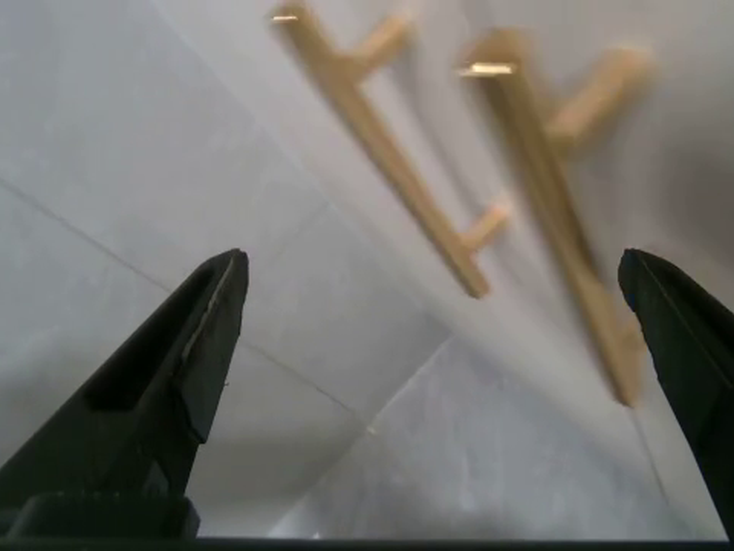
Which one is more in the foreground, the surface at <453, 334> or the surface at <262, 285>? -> The surface at <262, 285>
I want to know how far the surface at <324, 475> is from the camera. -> About 90.0 cm
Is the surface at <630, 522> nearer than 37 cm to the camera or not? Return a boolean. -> False
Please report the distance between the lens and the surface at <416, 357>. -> About 85.5 cm
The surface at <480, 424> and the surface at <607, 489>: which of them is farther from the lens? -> The surface at <480, 424>
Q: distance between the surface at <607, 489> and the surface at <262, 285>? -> About 50.8 cm
